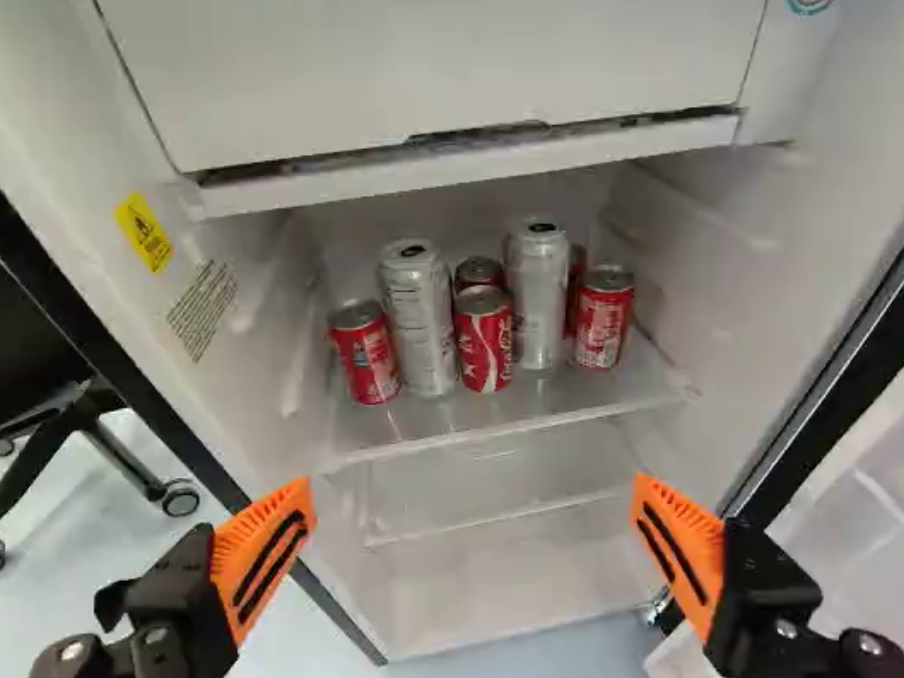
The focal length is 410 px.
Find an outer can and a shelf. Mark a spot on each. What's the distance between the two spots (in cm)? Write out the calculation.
Outer can: at (364, 352), depth ≈ 40.1 cm
Shelf: at (506, 412), depth ≈ 42.9 cm
Gap in the image plane ≈ 15.4 cm
Depth gap = 42.9 − 40.1 = 2.8 cm
Total distance = √(gap in the image plane² + depth gap²) = √(15.4² + 2.8²) = 15.7 cm
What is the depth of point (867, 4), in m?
0.21
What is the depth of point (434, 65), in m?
0.21
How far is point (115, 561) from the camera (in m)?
0.76
